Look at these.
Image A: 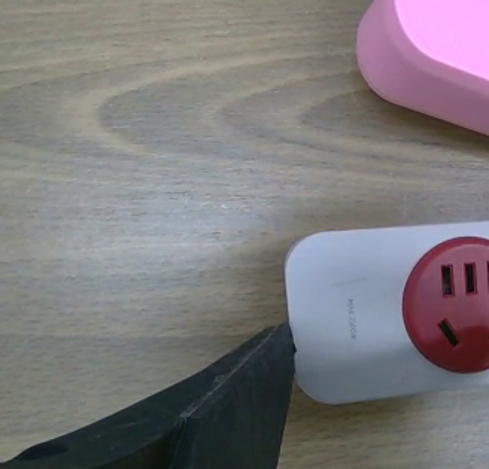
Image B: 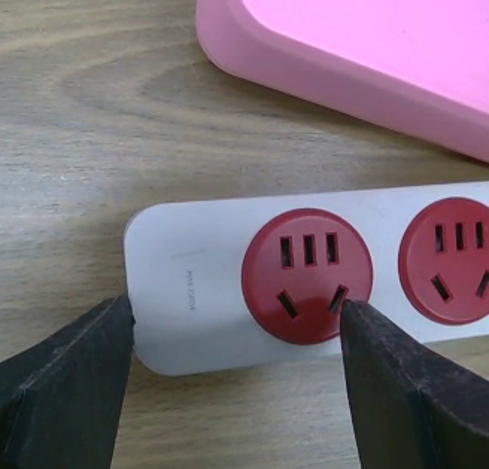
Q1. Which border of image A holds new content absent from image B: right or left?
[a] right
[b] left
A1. b

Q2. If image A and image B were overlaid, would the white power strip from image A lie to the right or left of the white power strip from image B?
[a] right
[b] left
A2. a

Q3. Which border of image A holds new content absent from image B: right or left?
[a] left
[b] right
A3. a

